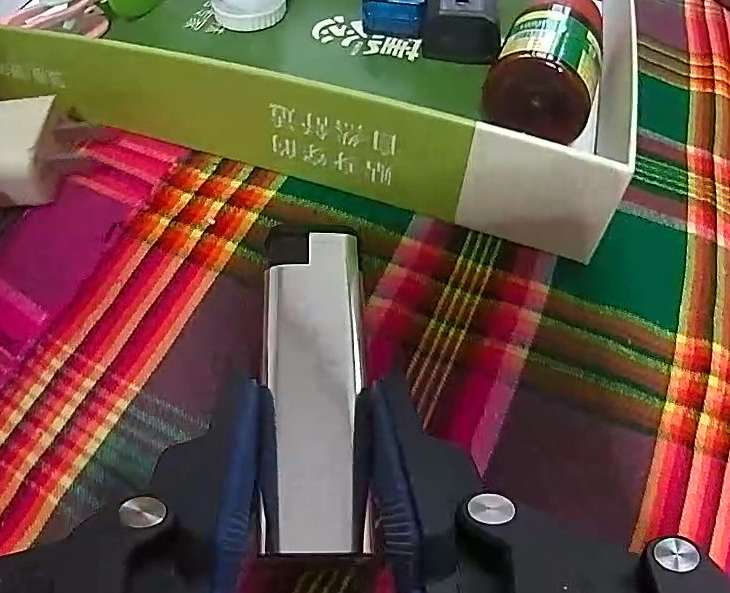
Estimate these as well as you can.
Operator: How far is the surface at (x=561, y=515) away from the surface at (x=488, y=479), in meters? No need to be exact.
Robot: 0.02 m
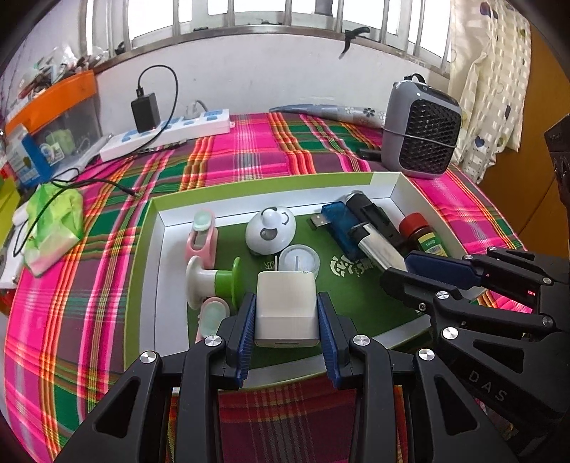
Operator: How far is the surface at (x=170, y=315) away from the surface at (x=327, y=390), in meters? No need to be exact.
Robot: 0.11 m
